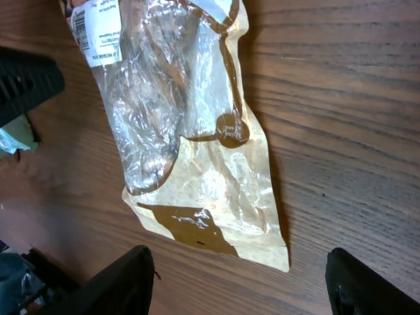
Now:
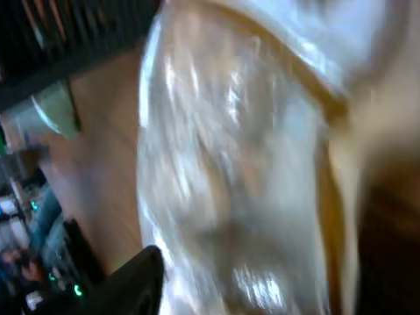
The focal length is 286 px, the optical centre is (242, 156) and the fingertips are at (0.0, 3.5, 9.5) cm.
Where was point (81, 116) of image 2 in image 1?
[39, 126]
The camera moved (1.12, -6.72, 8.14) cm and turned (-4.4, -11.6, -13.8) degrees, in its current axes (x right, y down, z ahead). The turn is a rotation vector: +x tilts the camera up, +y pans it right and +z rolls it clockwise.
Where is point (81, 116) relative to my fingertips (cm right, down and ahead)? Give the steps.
In image 1: (39, 126)
Lens distortion: small
Without the rotation = (39, 126) rotated by (4.4, 11.6, 13.8) degrees = (127, 71)
Shift in x = 127 - 81 = 46 px
Pixels from centre = 127 - 242 = -115 px
Depth = (focal length · move right - pixels from centre · move ahead) / shift = (286 · 1.12 - (-115) · 8.14) / 46 = (320.32 - (-936.1)) / 46 = 1256.42 / 46 = 27.3 cm
Right of the camera = (x - centre x) · depth / focal length = (81 - 242) · 27.3 / 286 = -15.4 cm
Down from the camera = (y - centre y) · depth / focal length = (116 - 156) · 27.3 / 286 = -3.8 cm
From the fingertips = (right, down, depth) - fingertips = (-15.4, -3.8, 27.3) - (0.0, 3.5, 9.5) = (-15.4, -7.3, 17.8) cm
Would the fingertips close on that exact spot? no
